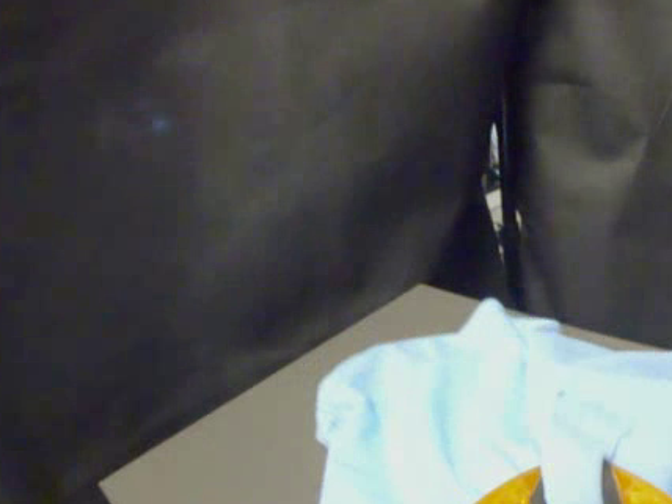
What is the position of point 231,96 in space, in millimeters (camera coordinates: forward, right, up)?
(345, -83, 118)

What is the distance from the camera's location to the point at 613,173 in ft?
1.476

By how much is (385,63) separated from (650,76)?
0.246m

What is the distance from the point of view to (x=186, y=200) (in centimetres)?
34.6

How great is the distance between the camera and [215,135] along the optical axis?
347 mm

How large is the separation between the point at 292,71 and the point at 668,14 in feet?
1.075

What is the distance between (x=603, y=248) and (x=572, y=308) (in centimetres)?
10.3

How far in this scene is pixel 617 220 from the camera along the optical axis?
1.526 ft

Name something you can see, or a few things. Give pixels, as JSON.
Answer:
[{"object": "light blue shirt", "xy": [533, 423]}, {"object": "grey table", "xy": [203, 485]}]

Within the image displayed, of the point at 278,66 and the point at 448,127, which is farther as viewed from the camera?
the point at 448,127

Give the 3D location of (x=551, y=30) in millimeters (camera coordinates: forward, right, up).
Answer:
(433, 186, 254)

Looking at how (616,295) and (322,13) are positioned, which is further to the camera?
(616,295)

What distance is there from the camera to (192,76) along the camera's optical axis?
32.8cm

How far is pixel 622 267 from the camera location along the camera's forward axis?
1.600 ft

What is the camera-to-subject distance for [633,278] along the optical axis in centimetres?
48.7

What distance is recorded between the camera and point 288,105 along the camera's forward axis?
365 millimetres

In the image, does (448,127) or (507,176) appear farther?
(507,176)

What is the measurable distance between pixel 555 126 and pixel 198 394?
0.434 metres
